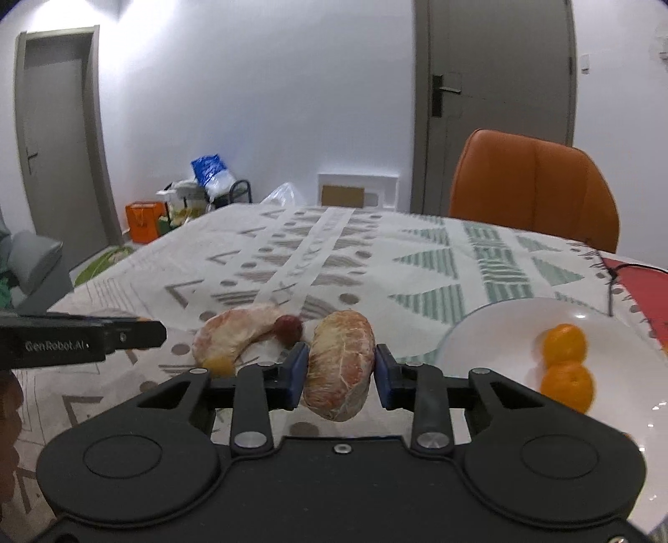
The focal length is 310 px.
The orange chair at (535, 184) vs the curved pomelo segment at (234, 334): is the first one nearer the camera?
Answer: no
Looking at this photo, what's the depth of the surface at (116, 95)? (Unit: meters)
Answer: 1.786 m
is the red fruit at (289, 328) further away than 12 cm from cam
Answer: yes
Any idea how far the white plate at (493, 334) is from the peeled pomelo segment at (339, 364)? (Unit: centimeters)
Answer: 13.9 cm
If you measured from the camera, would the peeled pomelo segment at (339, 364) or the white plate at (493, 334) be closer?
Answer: the peeled pomelo segment
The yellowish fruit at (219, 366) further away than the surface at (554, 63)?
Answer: no
